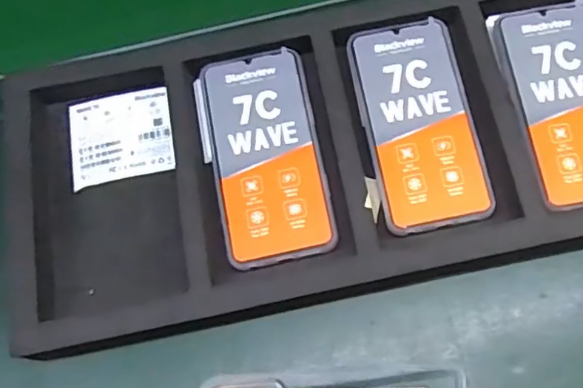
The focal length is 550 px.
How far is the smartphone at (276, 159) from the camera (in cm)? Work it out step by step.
Edge pixels: (242, 57), (285, 260)
True span across the line of sight ≈ 15.4 cm
Apparent span = √((285 - 242)² + (260 - 57)²) = 208 px
Depth = focal length · true span / apparent span = 550 · 15.4 / 208 = 40.7 cm
